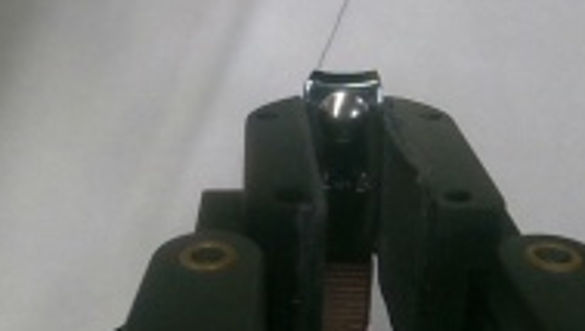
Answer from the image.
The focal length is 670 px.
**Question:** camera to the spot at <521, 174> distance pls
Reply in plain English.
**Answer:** The distance between the lens and the spot at <521, 174> is 15.0 cm.

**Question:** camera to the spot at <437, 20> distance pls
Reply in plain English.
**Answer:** The distance between the lens and the spot at <437, 20> is 16.2 cm.

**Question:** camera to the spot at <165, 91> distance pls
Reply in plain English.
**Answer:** The distance between the lens and the spot at <165, 91> is 15.6 cm.

